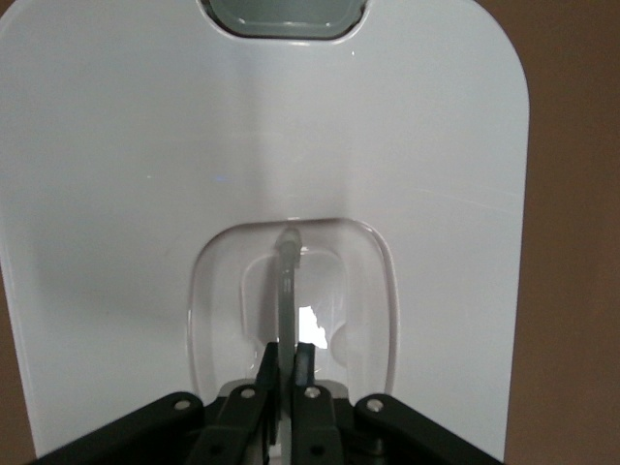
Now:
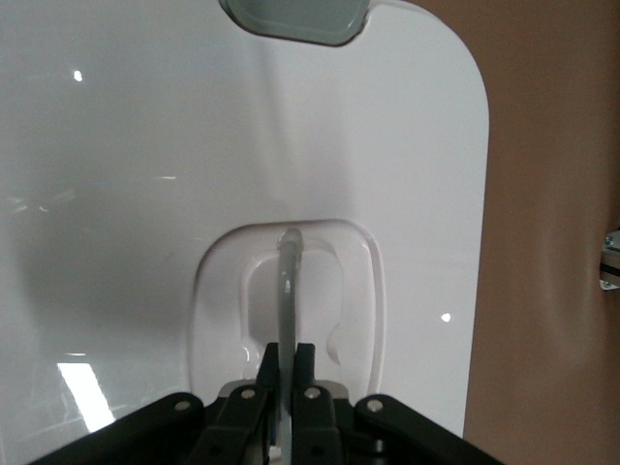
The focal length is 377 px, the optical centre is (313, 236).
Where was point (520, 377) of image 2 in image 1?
[588, 379]
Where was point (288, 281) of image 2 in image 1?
moved
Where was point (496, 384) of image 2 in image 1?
[559, 384]
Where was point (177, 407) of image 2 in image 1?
on the gripper
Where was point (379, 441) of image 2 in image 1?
on the gripper
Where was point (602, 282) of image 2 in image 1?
out of view
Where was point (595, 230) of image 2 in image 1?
out of view
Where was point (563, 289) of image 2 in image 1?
out of view
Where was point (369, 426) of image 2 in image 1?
on the gripper
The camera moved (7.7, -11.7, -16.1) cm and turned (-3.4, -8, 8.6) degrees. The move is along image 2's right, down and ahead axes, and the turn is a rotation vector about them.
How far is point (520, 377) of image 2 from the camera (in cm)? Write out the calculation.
Match in image 1: (588, 379)
Lens distortion: small
With the camera's turn undone = (588, 379) rotated by (3.4, 8, -8.6) degrees = (692, 319)
Shift in x = 692 - 520 = 172 px
Pixels from centre = 692 - 313 = 379 px
Depth = (focal length × move right - pixels from centre × move ahead) / shift = (377 × 7.7 - 379 × (-16.1)) / 172 = (2902.9 - (-6101.9)) / 172 = 9004.8 / 172 = 52.4 cm
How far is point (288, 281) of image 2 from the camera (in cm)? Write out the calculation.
Match in image 1: it moved, so can't triangulate
Estimated depth ≈ 14.4 cm
